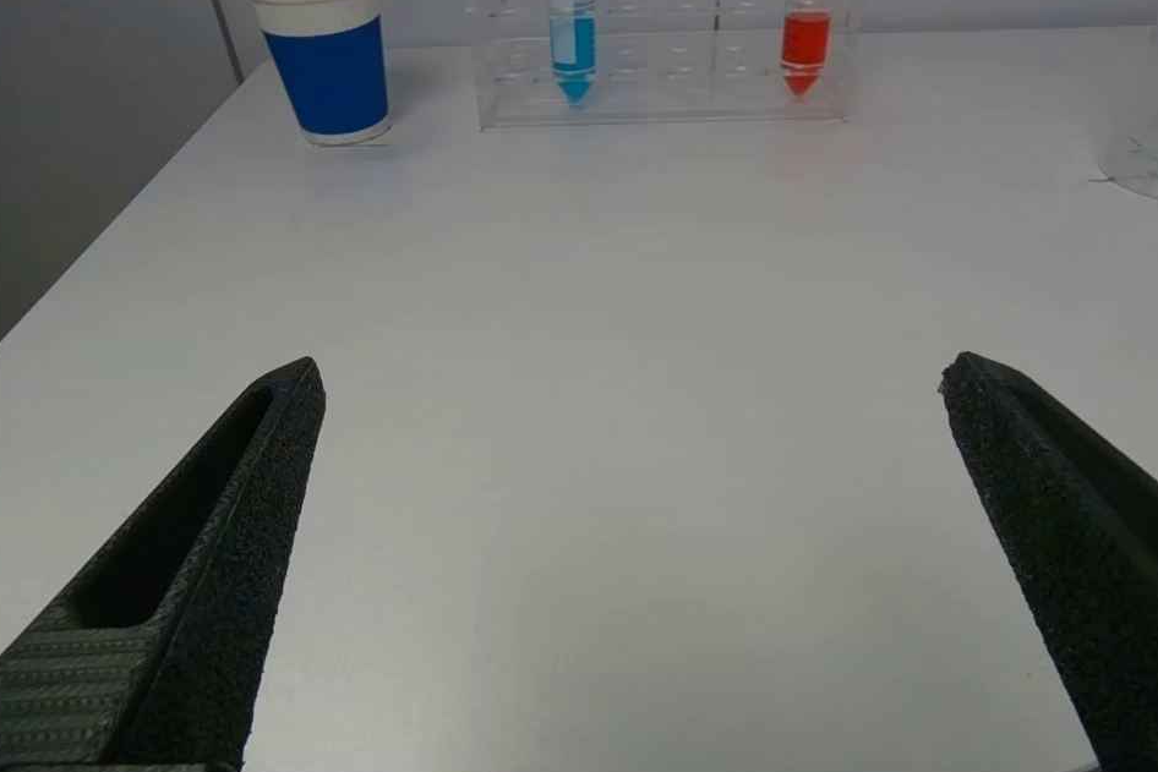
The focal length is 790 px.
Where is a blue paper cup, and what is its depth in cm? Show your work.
Pixel: (347, 80)
Edges: (274, 59), (382, 51)
Apparent size = √((382 - 274)² + (59 - 51)²) = 108 px
True size ≈ 6.5 cm
Depth = focal length · true size / apparent size = 790 · 6.5 / 108 = 47.5 cm
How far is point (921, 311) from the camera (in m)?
0.355
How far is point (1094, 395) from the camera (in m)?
0.310
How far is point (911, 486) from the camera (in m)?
0.280
